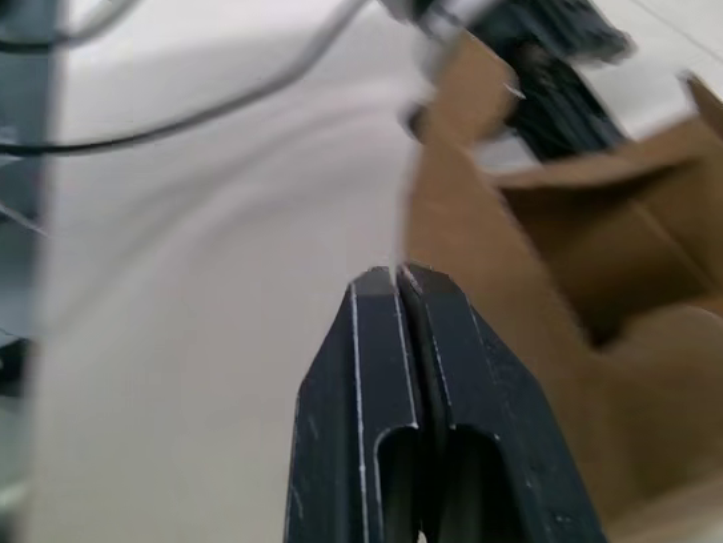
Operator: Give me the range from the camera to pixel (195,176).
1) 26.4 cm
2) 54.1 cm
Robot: 1
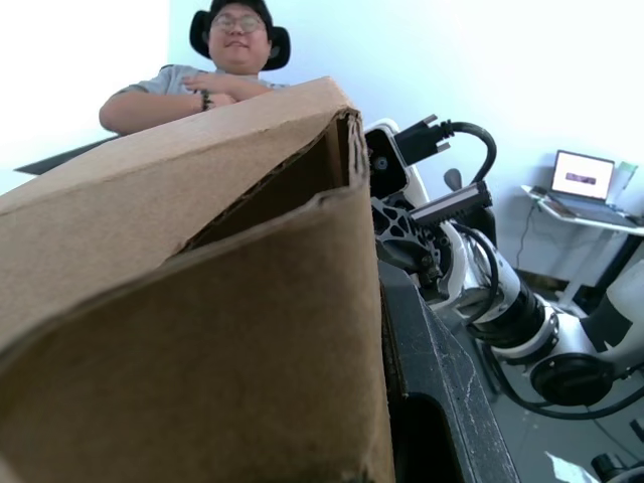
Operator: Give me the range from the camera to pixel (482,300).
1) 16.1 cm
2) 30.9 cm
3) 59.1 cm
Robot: 2
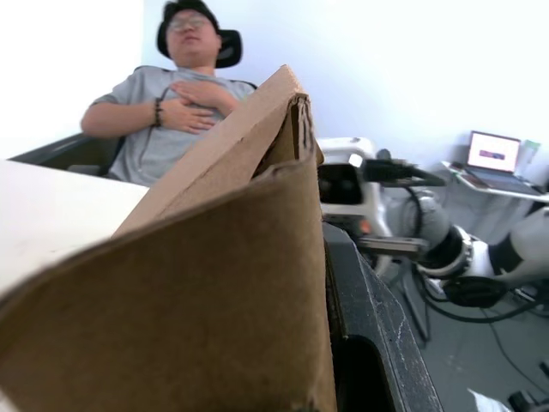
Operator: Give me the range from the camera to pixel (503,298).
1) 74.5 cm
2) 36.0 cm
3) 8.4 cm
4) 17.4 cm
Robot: 2
